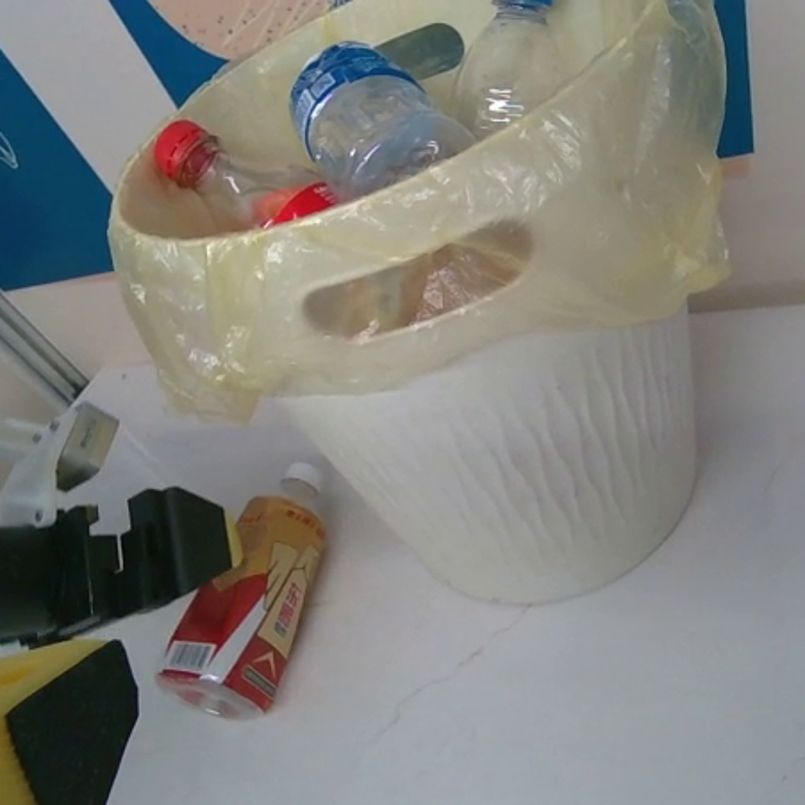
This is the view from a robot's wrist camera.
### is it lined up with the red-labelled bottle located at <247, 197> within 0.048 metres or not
no

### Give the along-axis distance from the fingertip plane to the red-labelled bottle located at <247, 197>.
around 291 millimetres

